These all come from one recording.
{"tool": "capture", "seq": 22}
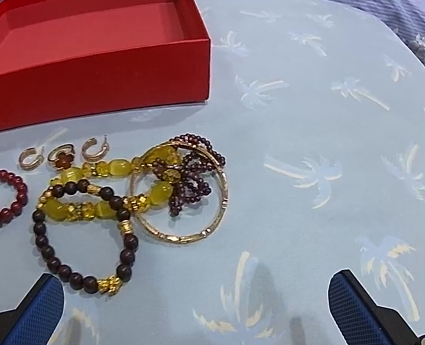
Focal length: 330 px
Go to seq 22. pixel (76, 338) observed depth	131 mm
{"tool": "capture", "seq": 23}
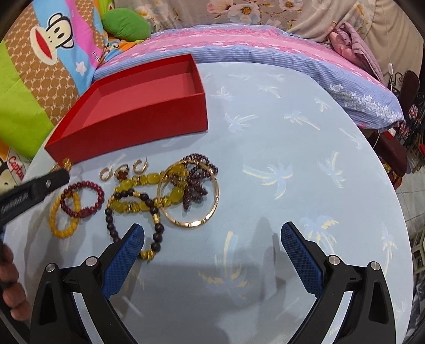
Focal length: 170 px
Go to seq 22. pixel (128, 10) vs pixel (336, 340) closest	pixel (336, 340)
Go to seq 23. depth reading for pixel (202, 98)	165 mm
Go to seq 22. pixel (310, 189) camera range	194 mm
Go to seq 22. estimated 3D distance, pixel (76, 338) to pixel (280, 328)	95 mm
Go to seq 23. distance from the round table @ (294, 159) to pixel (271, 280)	126 mm
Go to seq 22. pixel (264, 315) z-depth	143 mm
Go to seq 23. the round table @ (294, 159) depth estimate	171 mm
